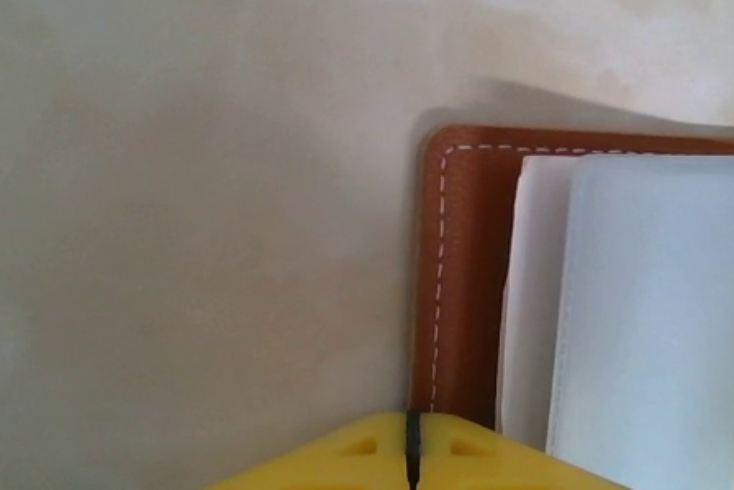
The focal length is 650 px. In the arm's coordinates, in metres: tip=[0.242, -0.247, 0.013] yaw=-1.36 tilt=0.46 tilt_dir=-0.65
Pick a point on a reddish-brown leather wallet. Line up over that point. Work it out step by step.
Reddish-brown leather wallet: at (471, 163)
Spot straight below the gripper: (409, 436)
Offset right in the image ≈ 0.009 m
Offset up in the image ≈ 0.040 m
Image right, in the arm's axes = (cos(yaw), sin(yaw)) = (cos(-1.36), sin(-1.36)) = (0.209, -0.978)
Image up, in the arm's axes = (-sin(yaw), cos(yaw)) = (0.978, 0.209)
Move = offset right × image right + offset up × image up = 0.009 × (0.209, -0.978) + 0.040 × (0.978, 0.209) = (0.041, 0.000) m
Target = tip + move = (0.242, -0.247) + (0.041, 0.000) = (0.283, -0.247) m
Length of the move = √(0.041² + 0.000²) = 0.041 m
Lined up before the move (within 0.02 m)? 0.041 ≥ 0.02, so no
